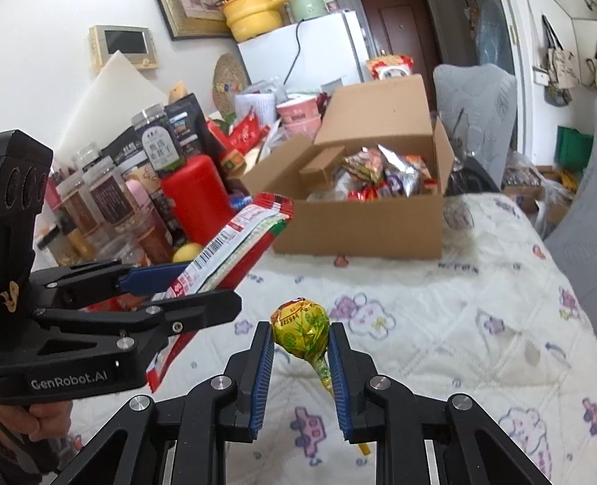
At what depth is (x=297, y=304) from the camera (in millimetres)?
115

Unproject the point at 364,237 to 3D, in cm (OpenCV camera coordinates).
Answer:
(7.7, -0.6, 31.8)

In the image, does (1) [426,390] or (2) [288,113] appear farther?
(2) [288,113]

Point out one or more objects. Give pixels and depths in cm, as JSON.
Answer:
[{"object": "quilted cartoon tablecloth", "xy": [461, 332], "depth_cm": 21.2}, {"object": "yellow-wrapped lollipop", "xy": [301, 322], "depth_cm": 10.9}]

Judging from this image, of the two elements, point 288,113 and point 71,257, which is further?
point 288,113

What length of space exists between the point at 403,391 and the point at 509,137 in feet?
2.243

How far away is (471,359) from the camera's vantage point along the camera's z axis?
188 mm

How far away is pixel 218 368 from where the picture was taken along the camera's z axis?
26.4cm

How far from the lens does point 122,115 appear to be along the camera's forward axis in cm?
50.9

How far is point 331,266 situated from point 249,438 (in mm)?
291

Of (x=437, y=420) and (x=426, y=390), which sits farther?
(x=426, y=390)

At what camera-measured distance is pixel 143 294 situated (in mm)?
156

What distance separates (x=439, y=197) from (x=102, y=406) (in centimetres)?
48.0

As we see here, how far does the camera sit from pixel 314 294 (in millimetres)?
314

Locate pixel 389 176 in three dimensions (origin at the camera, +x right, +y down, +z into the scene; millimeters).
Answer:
(131, -96, 373)

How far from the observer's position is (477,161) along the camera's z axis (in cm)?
49.0

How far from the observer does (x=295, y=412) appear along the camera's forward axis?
204mm

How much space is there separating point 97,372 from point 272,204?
0.127 meters
